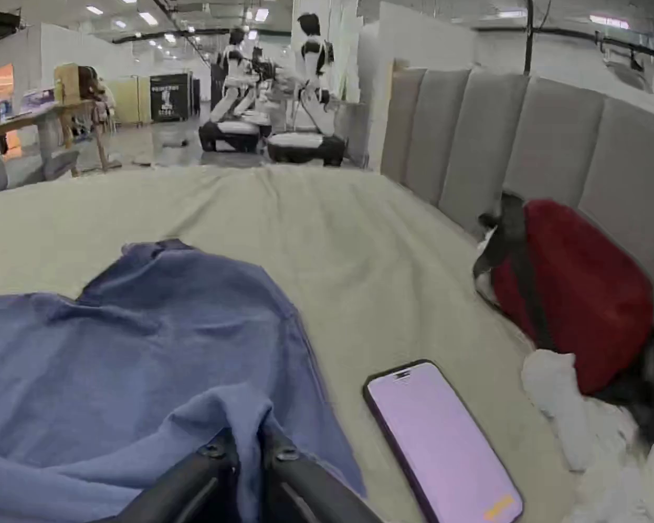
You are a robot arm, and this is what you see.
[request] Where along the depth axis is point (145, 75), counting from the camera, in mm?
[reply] It's 5538 mm away.
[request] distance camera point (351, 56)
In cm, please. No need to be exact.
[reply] Estimated at 294 cm.
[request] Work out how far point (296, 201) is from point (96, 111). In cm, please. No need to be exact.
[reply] Roughly 182 cm.
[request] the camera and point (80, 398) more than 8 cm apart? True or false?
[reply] True
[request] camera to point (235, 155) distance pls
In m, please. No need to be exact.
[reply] It's 3.21 m away.
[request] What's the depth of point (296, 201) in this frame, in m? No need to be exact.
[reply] 0.59 m.
